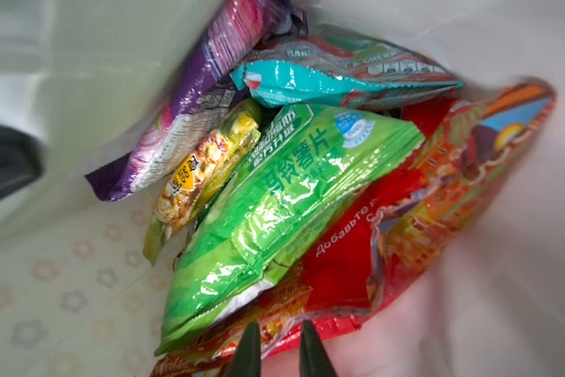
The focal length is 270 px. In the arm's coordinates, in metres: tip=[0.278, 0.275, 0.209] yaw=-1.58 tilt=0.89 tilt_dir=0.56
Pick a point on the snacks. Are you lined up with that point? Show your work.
Snacks: pixel (283, 194)
Where the gripper would land if lowered straight down: (272, 335)
Offset right in the picture ~ -0.005 m, ignoring height (the point only appears right of the landing spot because of the viewpoint)
Offset up in the picture ~ 0.050 m
Picture right, in the arm's axes = (cos(yaw), sin(yaw)) = (cos(-1.58), sin(-1.58)) = (-0.009, -1.000)
Picture up, in the arm's axes = (-sin(yaw), cos(yaw)) = (1.000, -0.009)
Move = offset right * picture right + offset up * picture up = -0.005 * (-0.009, -1.000) + 0.050 * (1.000, -0.009) = (0.050, 0.005) m
Goal = tip + move = (0.278, 0.275) + (0.050, 0.005) = (0.328, 0.280) m
Distance to move = sqrt(0.050**2 + 0.005**2) = 0.050 m
Lined up (within 0.02 m)? 0.050 >= 0.02, so no
